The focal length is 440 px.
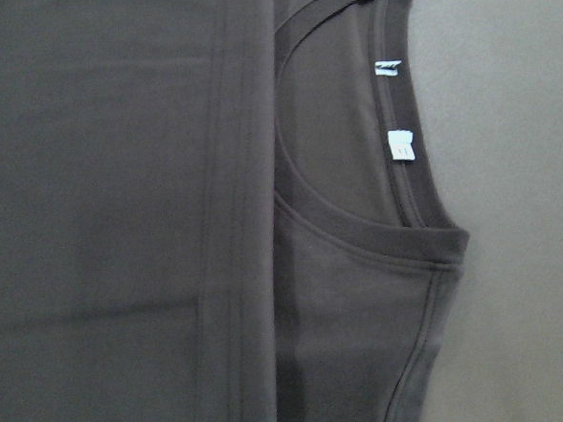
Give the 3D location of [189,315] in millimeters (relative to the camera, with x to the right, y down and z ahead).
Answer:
(-45, 51, 215)

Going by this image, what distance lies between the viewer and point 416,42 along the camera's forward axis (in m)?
0.277

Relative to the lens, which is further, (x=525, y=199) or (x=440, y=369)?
(x=525, y=199)

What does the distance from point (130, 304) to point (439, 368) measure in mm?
150

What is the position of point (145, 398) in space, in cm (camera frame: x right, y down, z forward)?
(-6.2, 8.6, 20.1)

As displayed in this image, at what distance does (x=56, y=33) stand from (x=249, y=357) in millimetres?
237

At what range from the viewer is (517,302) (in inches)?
8.42

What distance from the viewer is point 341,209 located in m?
0.234

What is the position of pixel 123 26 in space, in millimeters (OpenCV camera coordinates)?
(-102, -119, 286)

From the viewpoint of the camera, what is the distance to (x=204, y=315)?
21.5 centimetres

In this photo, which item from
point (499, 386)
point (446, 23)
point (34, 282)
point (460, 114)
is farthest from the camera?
point (446, 23)

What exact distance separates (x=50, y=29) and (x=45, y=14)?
0.013 m

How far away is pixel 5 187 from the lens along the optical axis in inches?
9.64

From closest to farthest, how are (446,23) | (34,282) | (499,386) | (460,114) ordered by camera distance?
(499,386) → (34,282) → (460,114) → (446,23)

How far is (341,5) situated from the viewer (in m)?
0.287

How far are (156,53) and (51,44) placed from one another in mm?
69

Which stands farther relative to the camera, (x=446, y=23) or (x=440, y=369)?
(x=446, y=23)

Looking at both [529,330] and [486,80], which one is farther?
[486,80]

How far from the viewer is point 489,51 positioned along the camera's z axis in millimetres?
272

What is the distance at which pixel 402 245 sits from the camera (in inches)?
8.83

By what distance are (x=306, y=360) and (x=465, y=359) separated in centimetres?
7.4

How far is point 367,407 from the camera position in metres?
0.197

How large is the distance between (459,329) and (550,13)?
215mm
